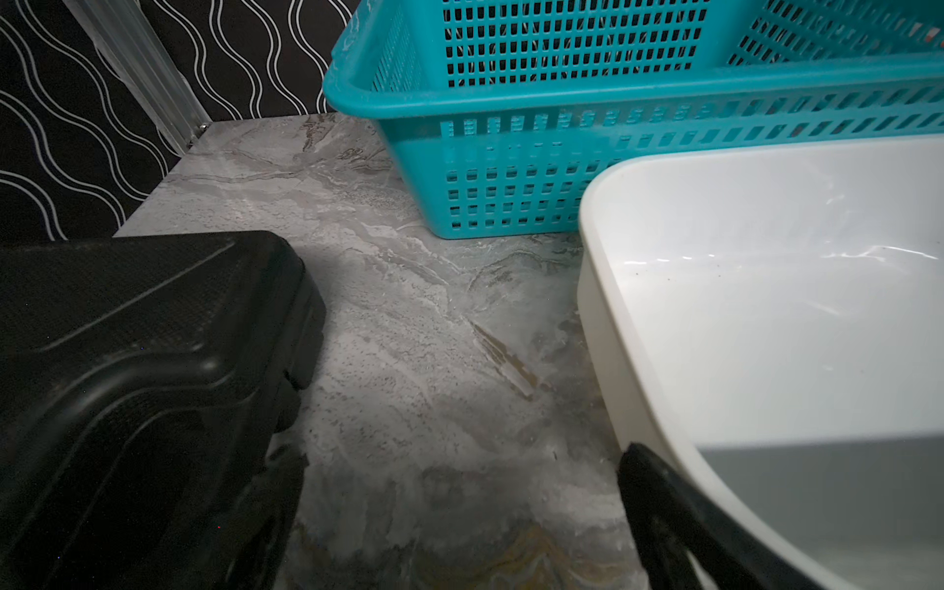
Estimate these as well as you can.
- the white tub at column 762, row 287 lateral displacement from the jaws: 0.17 m to the right.
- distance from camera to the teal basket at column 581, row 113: 0.15 m.
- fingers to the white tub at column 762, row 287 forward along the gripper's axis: 0.10 m.
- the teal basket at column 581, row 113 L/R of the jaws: Right.
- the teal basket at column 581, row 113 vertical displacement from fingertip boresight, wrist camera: 0.08 m up.
